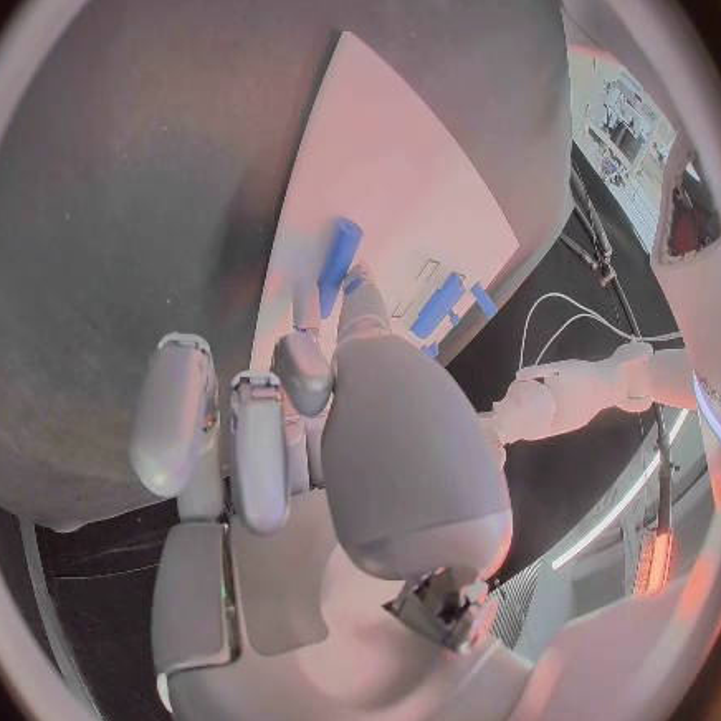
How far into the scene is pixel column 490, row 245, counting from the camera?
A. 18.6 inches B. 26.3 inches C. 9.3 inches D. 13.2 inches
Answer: C. 9.3 inches
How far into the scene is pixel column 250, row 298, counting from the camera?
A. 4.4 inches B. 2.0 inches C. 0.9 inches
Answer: A. 4.4 inches
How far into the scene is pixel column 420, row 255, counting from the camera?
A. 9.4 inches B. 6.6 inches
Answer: B. 6.6 inches
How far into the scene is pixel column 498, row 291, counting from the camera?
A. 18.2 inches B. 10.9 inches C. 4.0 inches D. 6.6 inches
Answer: A. 18.2 inches
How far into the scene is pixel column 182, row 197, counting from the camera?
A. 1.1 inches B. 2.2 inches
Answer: B. 2.2 inches
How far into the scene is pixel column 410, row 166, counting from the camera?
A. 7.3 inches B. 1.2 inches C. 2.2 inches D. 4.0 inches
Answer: D. 4.0 inches
